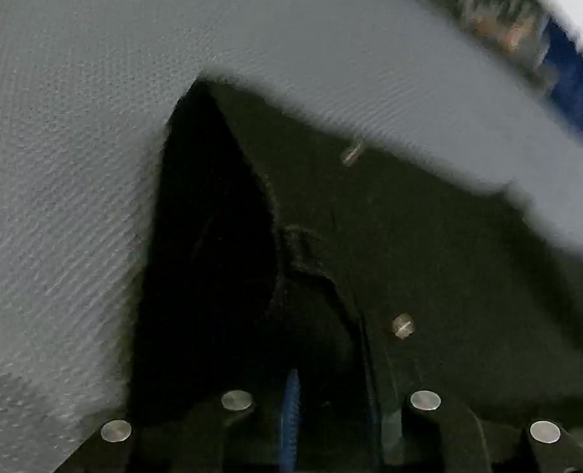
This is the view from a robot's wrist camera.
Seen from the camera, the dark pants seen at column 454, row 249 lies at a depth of 267mm.
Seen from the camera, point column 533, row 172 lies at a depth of 420mm.
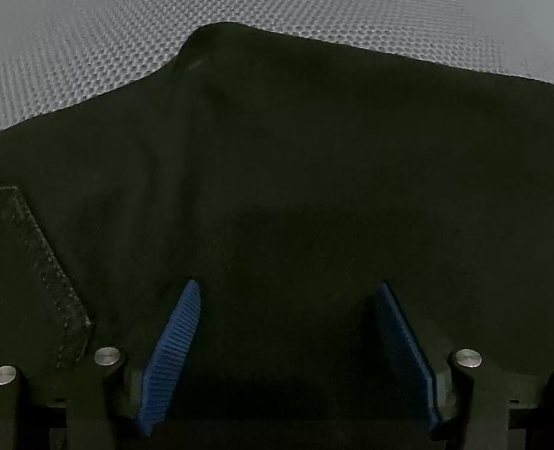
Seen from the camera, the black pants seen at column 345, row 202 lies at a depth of 136mm.
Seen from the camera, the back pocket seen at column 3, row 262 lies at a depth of 114mm.
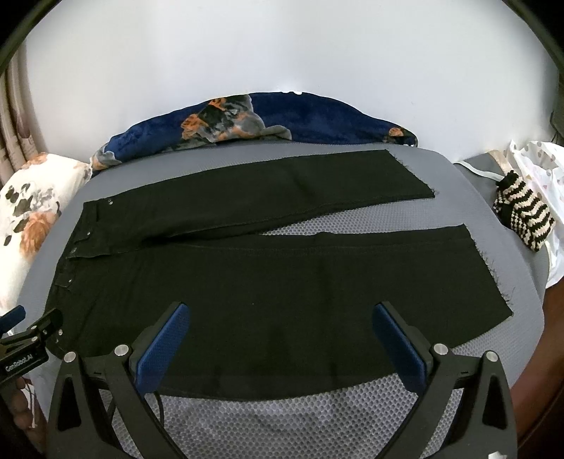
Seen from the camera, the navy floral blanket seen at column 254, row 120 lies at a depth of 462mm.
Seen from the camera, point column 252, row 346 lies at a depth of 198mm.
